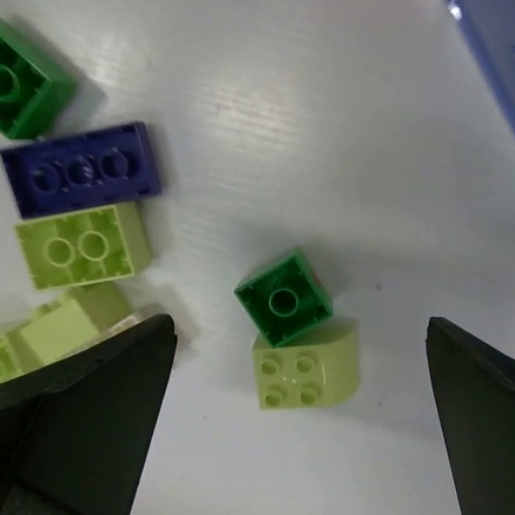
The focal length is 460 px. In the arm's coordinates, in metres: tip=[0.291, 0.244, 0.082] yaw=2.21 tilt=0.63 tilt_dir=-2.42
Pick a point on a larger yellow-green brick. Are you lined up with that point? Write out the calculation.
Larger yellow-green brick: pixel (312, 371)
Going straight down, the gripper lands at: (311, 282)
Gap right in the picture ≈ 0.001 m
Gap up in the picture ≈ -0.043 m
Picture right, in the arm's axes = (cos(yaw), sin(yaw)) = (cos(2.21), sin(2.21)) = (-0.597, 0.803)
Picture up, in the arm's axes = (-sin(yaw), cos(yaw)) = (-0.803, -0.597)
Move = gap right × picture right + gap up × picture up = 0.001 × (-0.597, 0.803) + (-0.043) × (-0.803, -0.597) = (0.034, 0.026) m
Goal = tip + move = (0.291, 0.244) + (0.034, 0.026) = (0.325, 0.270) m
Length of the move = √(0.034² + 0.026²) = 0.043 m
Lined up (within 0.02 m)? 0.043 ≥ 0.02, so no
